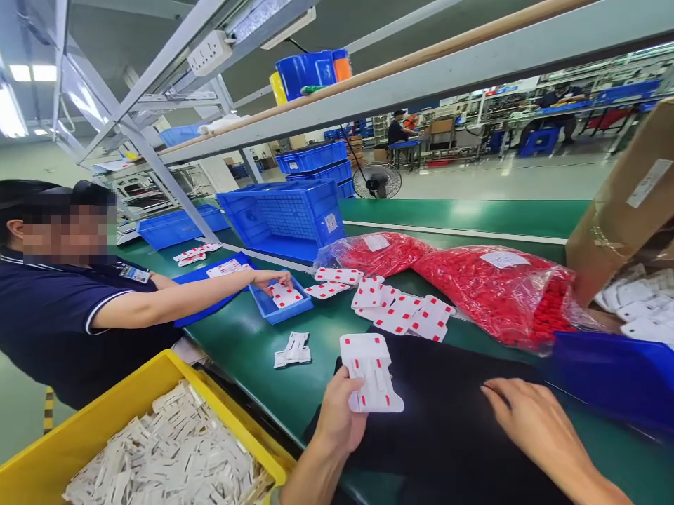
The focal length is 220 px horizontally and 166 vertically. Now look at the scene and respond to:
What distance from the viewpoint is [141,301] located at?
0.39 m

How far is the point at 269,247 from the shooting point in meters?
1.01

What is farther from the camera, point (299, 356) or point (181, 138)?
point (181, 138)

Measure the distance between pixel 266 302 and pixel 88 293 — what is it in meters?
0.39

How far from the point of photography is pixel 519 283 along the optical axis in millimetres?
454

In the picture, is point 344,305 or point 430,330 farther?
point 344,305

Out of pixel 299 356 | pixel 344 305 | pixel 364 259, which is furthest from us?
pixel 364 259

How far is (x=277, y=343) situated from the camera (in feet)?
1.68

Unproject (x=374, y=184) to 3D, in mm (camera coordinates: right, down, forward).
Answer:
(244, -595, 1509)

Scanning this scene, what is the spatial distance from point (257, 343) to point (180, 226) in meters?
1.06

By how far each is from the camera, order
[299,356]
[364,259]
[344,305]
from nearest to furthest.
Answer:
[299,356] < [344,305] < [364,259]

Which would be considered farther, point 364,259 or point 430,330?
point 364,259

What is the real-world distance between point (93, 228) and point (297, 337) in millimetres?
668

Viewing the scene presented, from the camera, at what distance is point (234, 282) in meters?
0.51

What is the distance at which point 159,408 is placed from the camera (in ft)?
1.68

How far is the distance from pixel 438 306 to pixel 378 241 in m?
0.29

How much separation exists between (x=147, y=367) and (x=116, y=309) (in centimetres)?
28.9

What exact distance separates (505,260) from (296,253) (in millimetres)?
679

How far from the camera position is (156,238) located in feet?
3.78

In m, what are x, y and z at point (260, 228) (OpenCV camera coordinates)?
(-0.371, -0.156, 1.024)

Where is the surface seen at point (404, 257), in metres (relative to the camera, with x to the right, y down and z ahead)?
(0.197, 0.022, 0.683)

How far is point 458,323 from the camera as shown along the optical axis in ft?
1.66

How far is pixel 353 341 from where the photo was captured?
0.36 meters
